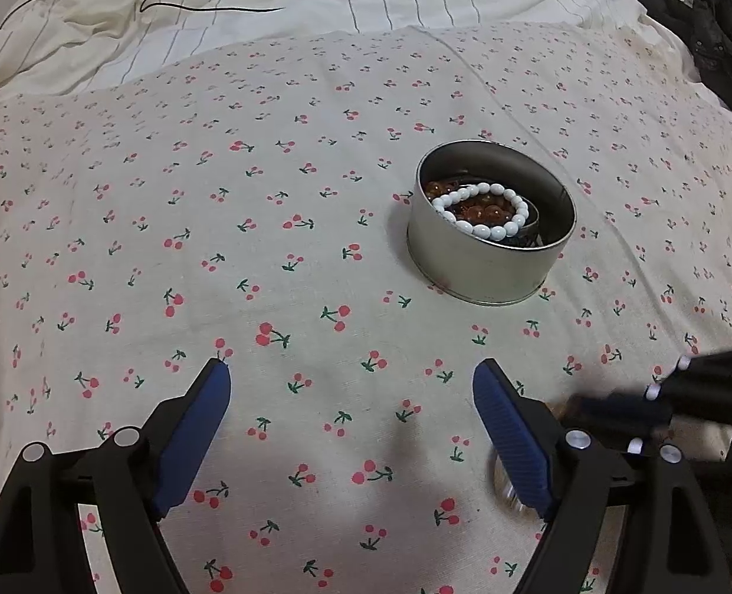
From the camera's point of view, is the round metal tin at [489, 253] more than 300 mm away? Return a boolean.
false
hey which is further back, the rumpled striped duvet at [173, 32] or the spot at pixel [345, 369]
The farther one is the rumpled striped duvet at [173, 32].
Figure out whether the spot at pixel [398, 541] or the spot at pixel [61, 369] is nearer the camera.
the spot at pixel [398, 541]
